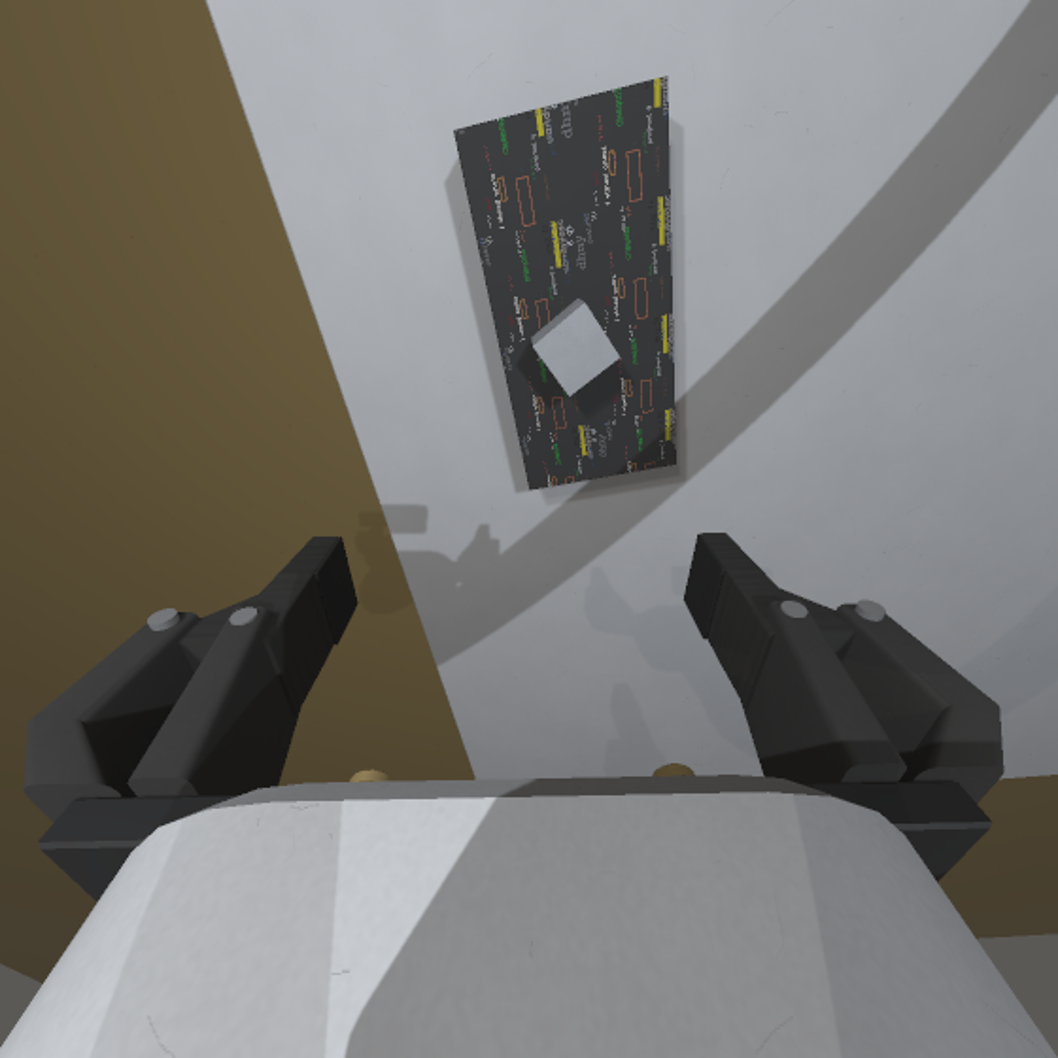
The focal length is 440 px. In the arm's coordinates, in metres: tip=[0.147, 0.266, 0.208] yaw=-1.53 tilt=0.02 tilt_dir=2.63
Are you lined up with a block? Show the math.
Block: at (575, 346)
Spot straight below the gripper: (523, 370)
Error right in the picture ≈ 0.035 m
Error up in the picture ≈ 0.024 m
Picture right, in the arm's axes = (cos(yaw), sin(yaw)) = (cos(-1.53), sin(-1.53)) = (0.041, -0.999)
Picture up, in the arm's axes = (-sin(yaw), cos(yaw)) = (0.999, 0.041)
Move = error right · picture right + error up · picture up = 0.035 · (0.041, -0.999) + 0.024 · (0.999, 0.041) = (0.025, -0.034) m
New position = tip + move = (0.147, 0.266) + (0.025, -0.034) = (0.172, 0.232) m
Distance to move = √(0.025² + (-0.034)²) = 0.042 m
Lined up (within 0.02 m)? 0.042 ≥ 0.02, so no
